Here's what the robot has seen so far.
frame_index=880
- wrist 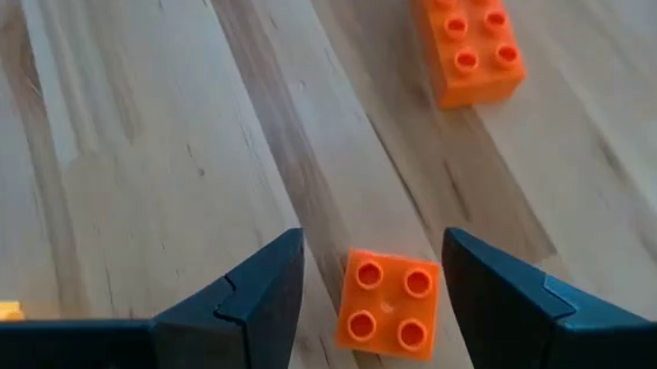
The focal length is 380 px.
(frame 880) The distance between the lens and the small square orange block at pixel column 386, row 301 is twelve centimetres.
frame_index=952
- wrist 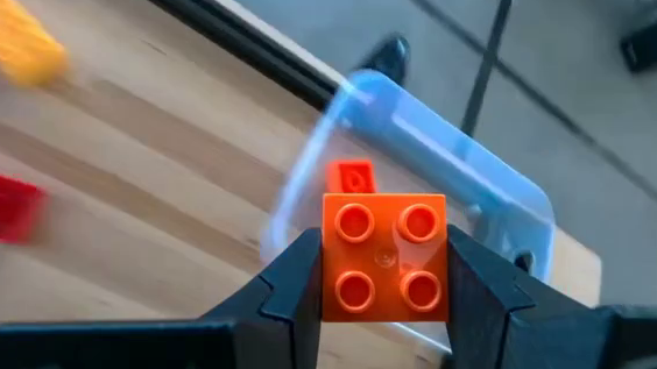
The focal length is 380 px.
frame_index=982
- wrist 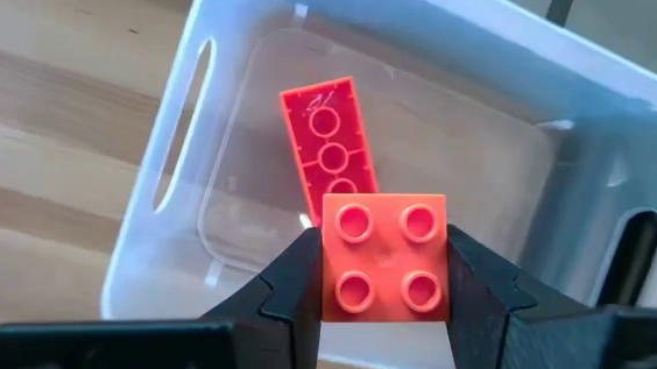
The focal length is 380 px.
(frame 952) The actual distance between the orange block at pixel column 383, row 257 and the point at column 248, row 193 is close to twenty centimetres.
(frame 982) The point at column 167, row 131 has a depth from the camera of eleven centimetres.
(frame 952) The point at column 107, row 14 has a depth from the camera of twenty-seven centimetres.
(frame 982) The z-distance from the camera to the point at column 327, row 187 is sixteen centimetres.
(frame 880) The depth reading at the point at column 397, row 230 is fifteen centimetres.
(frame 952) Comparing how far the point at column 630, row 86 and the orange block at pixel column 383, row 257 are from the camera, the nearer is the orange block at pixel column 383, row 257.
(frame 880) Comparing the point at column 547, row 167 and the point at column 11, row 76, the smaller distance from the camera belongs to the point at column 547, row 167.
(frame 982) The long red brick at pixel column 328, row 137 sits sixteen centimetres from the camera.
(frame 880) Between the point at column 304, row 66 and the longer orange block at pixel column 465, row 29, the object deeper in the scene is the point at column 304, row 66.
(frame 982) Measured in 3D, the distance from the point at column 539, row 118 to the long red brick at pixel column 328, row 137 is twelve centimetres.
